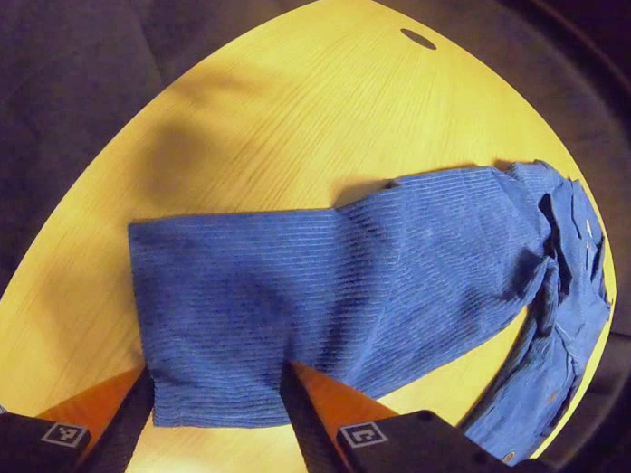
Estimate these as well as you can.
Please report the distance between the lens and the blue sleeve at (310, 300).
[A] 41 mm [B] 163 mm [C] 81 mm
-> B
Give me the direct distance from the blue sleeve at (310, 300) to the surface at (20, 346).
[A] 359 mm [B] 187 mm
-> B
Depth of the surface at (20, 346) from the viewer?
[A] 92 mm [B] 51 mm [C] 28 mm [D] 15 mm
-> A
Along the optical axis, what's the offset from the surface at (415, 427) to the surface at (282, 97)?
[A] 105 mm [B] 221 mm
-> A
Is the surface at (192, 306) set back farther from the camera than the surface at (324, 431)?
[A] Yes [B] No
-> A
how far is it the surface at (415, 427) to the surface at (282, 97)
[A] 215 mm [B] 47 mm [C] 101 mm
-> A
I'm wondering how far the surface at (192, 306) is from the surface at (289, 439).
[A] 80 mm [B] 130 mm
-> B
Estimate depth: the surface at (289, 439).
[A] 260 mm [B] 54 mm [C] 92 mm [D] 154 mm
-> D
